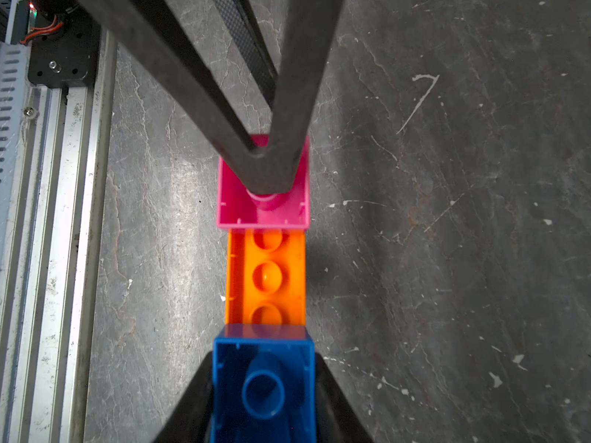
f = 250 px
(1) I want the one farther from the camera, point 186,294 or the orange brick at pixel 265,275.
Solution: point 186,294
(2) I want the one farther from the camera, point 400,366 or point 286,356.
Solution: point 400,366
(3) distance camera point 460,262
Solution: approx. 0.235 metres
